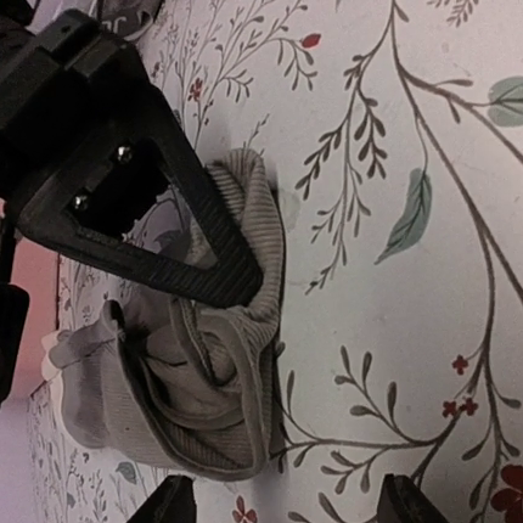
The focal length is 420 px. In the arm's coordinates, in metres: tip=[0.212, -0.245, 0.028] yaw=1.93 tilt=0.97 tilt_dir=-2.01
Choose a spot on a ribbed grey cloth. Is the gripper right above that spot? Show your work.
Ribbed grey cloth: at (176, 395)
Spot straight below the gripper: (349, 476)
Offset right in the image ≈ -0.075 m
Offset up in the image ≈ 0.021 m
Image right, in the arm's axes = (cos(yaw), sin(yaw)) = (cos(1.93), sin(1.93)) = (-0.352, 0.936)
Image up, in the arm's axes = (-sin(yaw), cos(yaw)) = (-0.936, -0.352)
Move = offset right × image right + offset up × image up = -0.075 × (-0.352, 0.936) + 0.021 × (-0.936, -0.352) = (0.007, -0.078) m
Goal = tip + move = (0.212, -0.245) + (0.007, -0.078) = (0.219, -0.323) m
Length of the move = √(0.007² + (-0.078)²) = 0.078 m
Lined up (within 0.02 m)? 0.078 ≥ 0.02, so no
